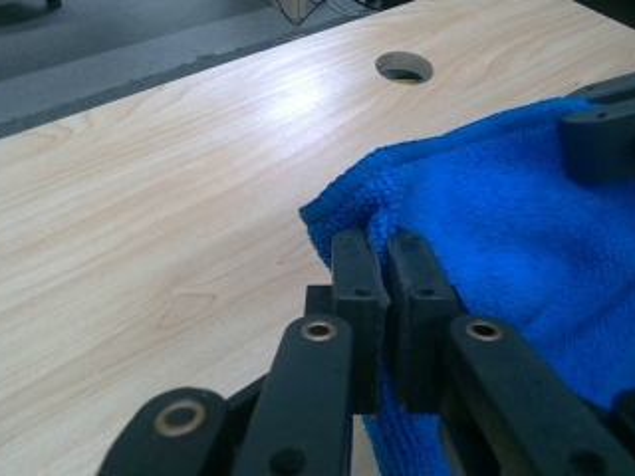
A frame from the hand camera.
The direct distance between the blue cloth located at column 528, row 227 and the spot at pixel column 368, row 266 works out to 2.8 inches.
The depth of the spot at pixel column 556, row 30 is 16.3 inches.
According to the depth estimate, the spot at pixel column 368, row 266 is 3.5 inches from the camera.
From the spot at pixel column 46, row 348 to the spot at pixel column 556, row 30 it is 19.3 inches.
